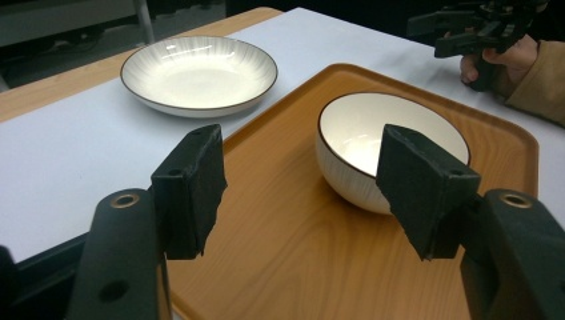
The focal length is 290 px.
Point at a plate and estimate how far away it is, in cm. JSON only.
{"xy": [199, 71], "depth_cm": 39.0}
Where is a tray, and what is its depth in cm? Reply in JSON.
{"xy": [287, 246], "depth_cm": 22.0}
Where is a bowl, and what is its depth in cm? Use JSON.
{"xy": [360, 134], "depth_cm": 27.2}
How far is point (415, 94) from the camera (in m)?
0.391
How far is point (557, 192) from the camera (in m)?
0.285
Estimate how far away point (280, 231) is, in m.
0.228
